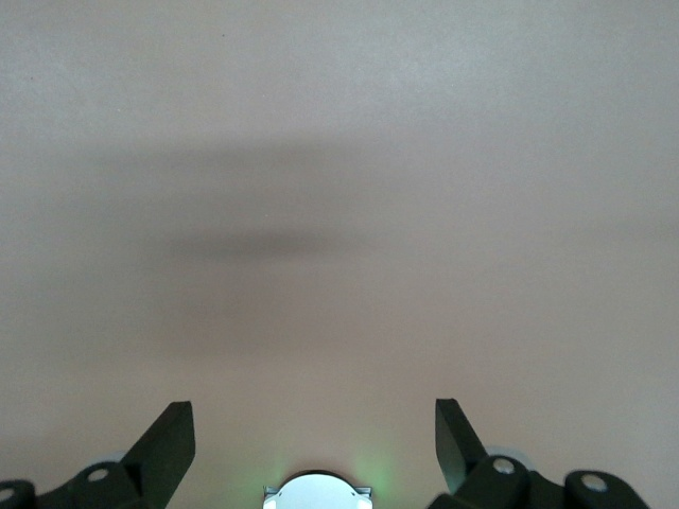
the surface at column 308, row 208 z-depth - 539 millimetres
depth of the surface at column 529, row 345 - 608 millimetres
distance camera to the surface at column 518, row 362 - 619 millimetres
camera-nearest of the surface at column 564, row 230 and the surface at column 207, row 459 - the surface at column 564, row 230
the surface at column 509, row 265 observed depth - 563 millimetres
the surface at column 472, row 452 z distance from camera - 113 millimetres
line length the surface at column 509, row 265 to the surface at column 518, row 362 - 162 millimetres
